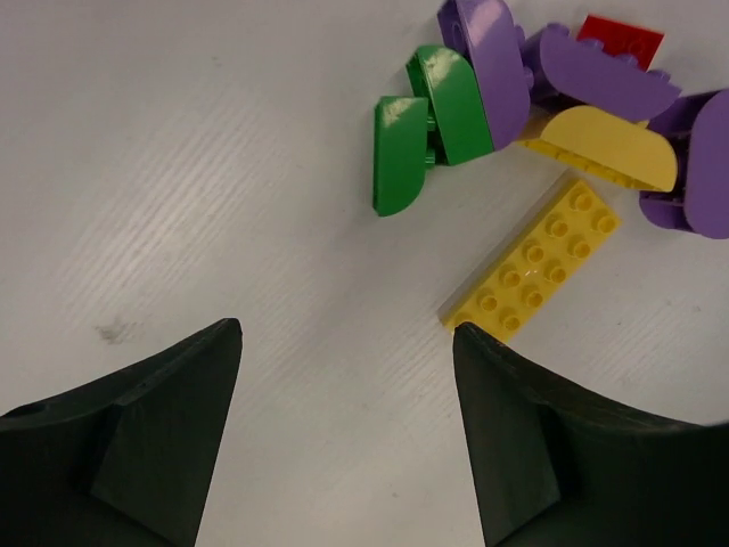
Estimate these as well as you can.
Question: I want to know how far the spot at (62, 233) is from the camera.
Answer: 0.209 m

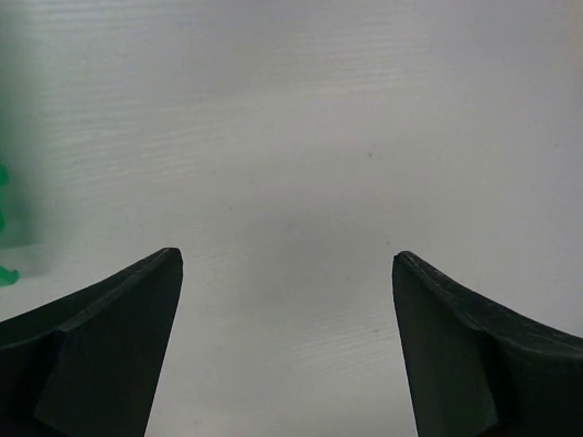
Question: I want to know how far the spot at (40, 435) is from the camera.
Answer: 0.073 m

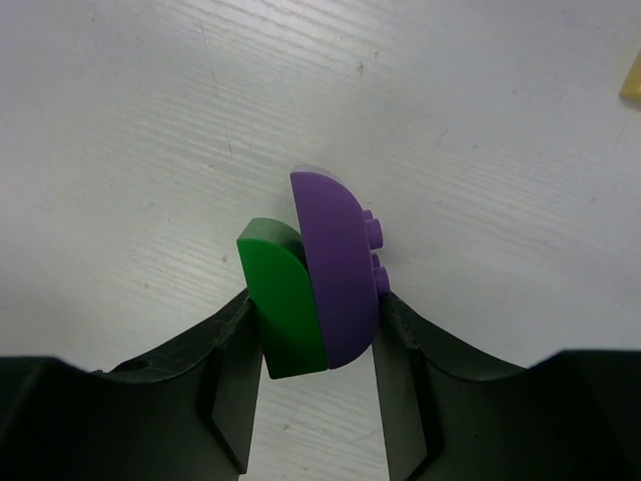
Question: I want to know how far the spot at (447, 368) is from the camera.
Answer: 0.069 m

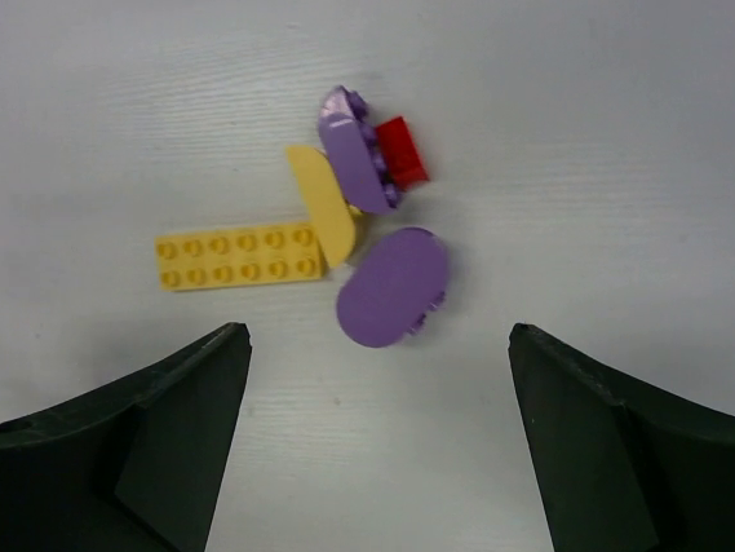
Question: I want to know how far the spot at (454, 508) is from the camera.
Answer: 0.285 m

